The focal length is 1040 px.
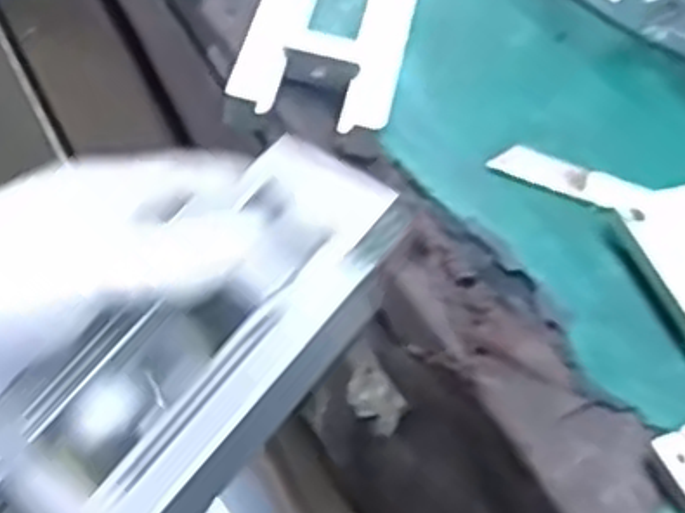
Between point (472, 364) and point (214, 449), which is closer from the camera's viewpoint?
point (214, 449)

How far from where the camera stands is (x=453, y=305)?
441 mm

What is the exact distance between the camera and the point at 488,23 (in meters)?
0.56

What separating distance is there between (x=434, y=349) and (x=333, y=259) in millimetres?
109

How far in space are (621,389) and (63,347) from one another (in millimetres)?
224

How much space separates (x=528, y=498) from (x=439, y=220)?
0.412 ft

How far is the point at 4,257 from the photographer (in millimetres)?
318

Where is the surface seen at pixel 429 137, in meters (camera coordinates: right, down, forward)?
(0.041, -0.057, 0.499)

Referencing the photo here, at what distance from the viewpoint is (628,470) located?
0.41 metres

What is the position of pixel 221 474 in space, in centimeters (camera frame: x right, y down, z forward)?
(-3.7, 6.6, 31.8)

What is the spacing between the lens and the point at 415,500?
0.51 metres

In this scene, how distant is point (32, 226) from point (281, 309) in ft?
0.28

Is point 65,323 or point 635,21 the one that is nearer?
point 65,323

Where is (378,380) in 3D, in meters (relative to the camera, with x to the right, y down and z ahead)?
(0.017, 0.059, 0.502)

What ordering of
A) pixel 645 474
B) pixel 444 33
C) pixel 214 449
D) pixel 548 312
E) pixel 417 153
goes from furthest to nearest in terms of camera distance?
pixel 444 33, pixel 417 153, pixel 548 312, pixel 645 474, pixel 214 449

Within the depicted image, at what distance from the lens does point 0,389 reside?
1.093 ft

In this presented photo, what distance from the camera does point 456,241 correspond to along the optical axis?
461 millimetres

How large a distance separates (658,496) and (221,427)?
0.18m

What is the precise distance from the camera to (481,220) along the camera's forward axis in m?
0.47

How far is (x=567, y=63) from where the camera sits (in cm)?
55.4

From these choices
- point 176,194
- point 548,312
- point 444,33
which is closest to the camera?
point 176,194

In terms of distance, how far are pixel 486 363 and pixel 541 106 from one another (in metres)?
0.16

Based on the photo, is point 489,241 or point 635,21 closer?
point 489,241
